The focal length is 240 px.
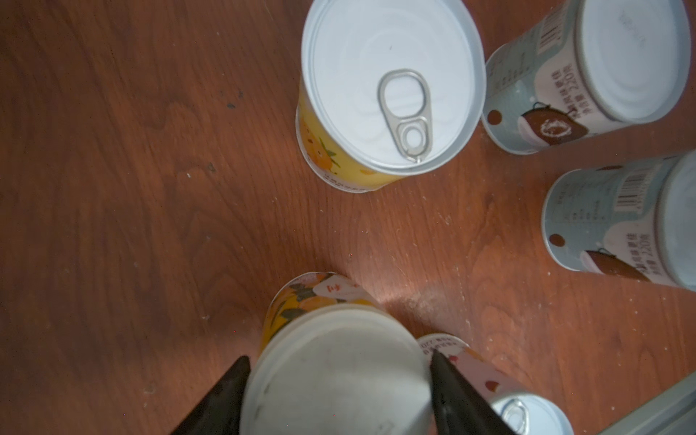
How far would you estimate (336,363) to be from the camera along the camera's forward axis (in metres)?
0.08

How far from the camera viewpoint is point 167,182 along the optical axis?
0.13m

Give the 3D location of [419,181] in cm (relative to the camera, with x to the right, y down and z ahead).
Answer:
(5.2, -2.8, 16.5)

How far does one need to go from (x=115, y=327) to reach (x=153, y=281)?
29 millimetres

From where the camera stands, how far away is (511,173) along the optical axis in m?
0.18

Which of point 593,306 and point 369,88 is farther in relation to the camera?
point 593,306

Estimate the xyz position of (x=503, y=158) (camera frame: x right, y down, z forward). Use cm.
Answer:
(11.8, -4.6, 17.9)

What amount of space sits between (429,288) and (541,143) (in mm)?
113

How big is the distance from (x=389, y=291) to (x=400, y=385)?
83 mm

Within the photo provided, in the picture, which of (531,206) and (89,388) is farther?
(531,206)

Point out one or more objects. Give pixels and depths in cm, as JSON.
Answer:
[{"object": "short orange-labelled can", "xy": [335, 384], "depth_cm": 7.6}]

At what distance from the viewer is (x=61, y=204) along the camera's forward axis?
12.3 cm

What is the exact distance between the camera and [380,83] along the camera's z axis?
9.5 cm

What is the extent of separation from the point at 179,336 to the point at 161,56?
5.60 inches

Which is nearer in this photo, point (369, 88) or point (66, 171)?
point (369, 88)

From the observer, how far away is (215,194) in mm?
138

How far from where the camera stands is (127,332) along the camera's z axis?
13.0 cm

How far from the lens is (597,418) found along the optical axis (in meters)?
0.21
